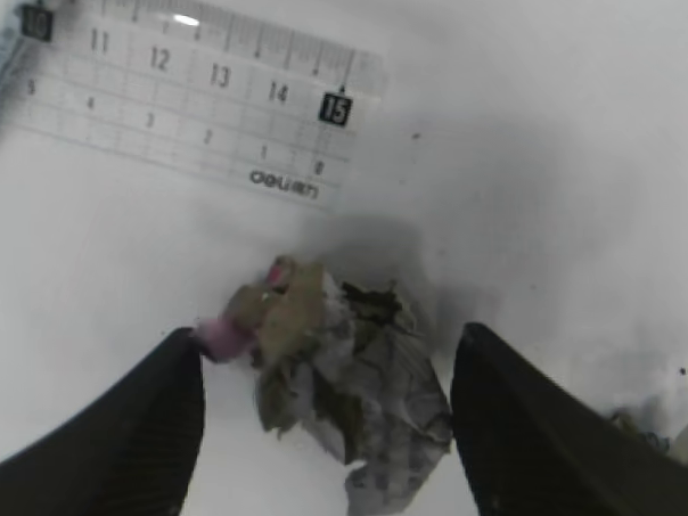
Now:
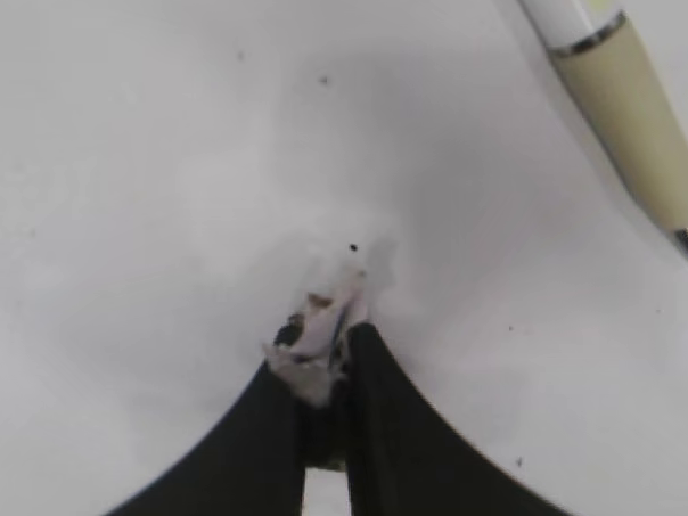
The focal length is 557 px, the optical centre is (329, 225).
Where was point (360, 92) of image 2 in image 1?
out of view
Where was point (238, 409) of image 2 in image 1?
on the gripper
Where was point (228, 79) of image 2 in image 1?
out of view
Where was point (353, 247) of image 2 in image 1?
[685, 372]
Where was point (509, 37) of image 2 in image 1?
out of view
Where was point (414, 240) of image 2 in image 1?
out of view
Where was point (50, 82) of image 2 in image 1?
[558, 148]
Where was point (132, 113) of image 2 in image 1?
[603, 200]
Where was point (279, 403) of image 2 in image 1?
on the gripper
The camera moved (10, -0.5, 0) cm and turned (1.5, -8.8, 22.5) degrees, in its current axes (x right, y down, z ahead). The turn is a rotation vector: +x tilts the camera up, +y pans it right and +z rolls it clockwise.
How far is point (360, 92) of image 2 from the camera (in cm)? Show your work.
Match in image 1: out of view, so can't triangulate
Depth by eye ≈ 10.0 cm
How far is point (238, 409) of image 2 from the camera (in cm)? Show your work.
Match in image 1: it moves with the camera, so can't triangulate
Depth by eye ≈ 8.5 cm
